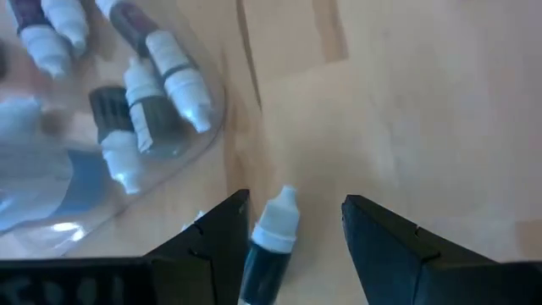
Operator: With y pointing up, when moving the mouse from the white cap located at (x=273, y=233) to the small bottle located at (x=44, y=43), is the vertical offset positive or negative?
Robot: positive
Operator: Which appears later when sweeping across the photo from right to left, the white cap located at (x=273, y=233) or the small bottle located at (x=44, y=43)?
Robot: the small bottle
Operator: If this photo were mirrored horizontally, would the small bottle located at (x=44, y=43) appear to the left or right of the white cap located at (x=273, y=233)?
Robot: right
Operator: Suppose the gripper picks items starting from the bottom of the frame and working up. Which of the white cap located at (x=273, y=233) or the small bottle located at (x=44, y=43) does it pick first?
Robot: the white cap
